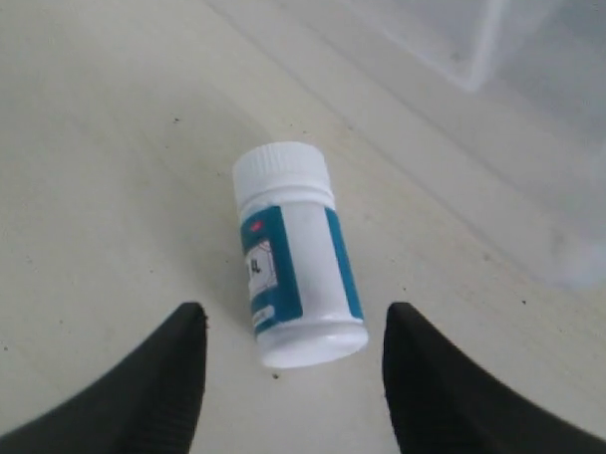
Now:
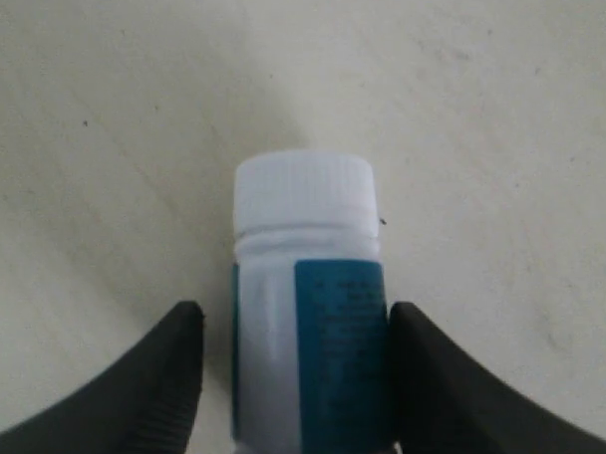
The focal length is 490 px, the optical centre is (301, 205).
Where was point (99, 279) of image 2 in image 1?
out of view
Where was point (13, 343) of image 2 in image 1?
out of view
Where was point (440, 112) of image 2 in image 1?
hidden
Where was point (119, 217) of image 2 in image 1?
hidden
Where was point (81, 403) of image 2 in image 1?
on the gripper
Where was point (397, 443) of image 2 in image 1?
on the gripper
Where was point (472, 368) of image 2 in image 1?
on the gripper
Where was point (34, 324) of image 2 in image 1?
out of view
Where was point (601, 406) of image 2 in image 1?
out of view
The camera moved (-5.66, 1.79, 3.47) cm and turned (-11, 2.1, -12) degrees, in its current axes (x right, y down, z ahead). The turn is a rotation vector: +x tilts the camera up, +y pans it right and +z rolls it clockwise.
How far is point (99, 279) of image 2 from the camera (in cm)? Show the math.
Match in image 1: out of view, so can't triangulate
Depth ≈ 13.0 cm
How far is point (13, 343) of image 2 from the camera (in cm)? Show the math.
Match in image 1: out of view, so can't triangulate
Depth ≈ 12.4 cm
